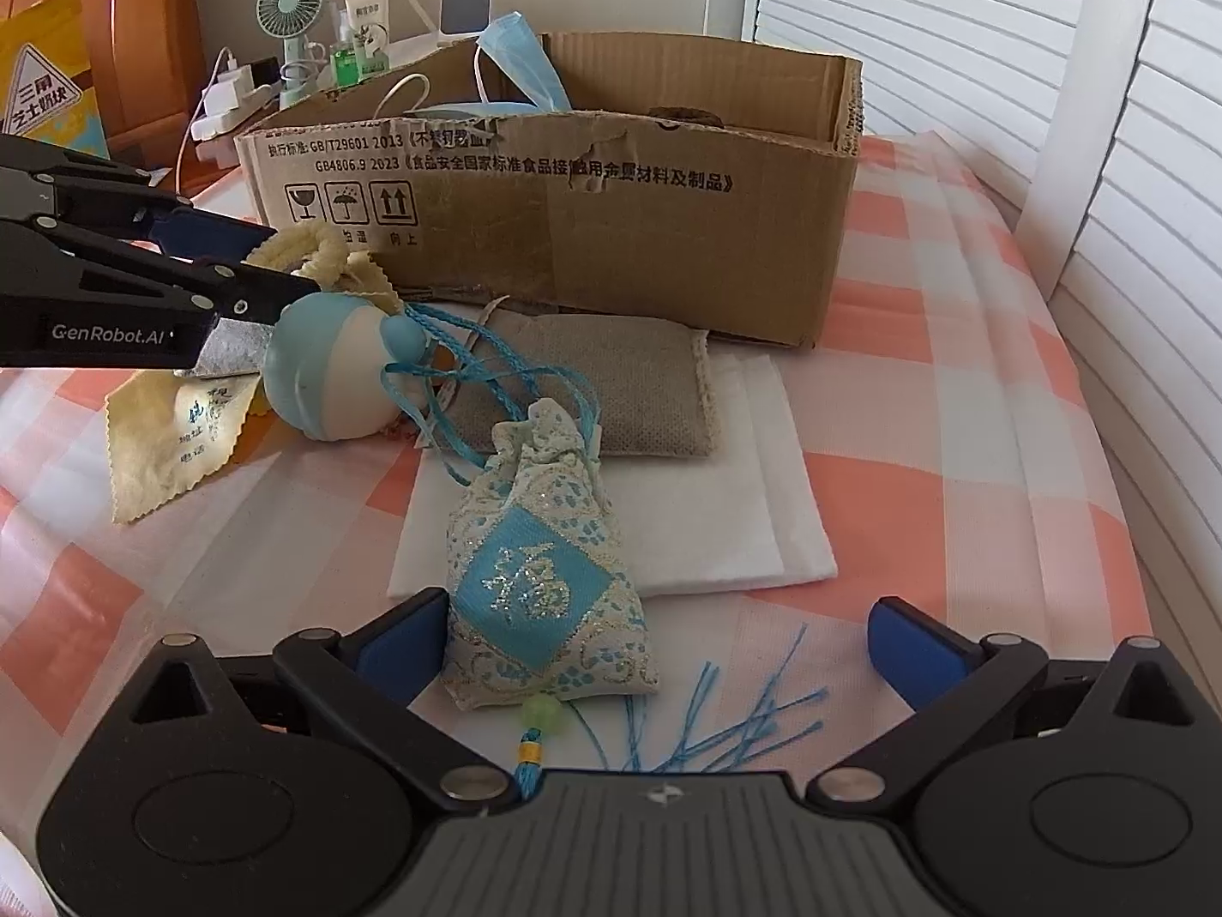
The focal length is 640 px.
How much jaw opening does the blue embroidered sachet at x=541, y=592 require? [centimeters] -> 4.1 cm
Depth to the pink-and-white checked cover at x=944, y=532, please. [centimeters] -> 17.3 cm
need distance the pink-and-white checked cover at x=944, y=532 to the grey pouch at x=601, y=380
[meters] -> 0.112 m
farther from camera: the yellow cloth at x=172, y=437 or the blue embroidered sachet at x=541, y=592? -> the yellow cloth
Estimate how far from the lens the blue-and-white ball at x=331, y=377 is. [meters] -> 0.166 m
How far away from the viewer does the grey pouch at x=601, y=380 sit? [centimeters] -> 19.4 cm
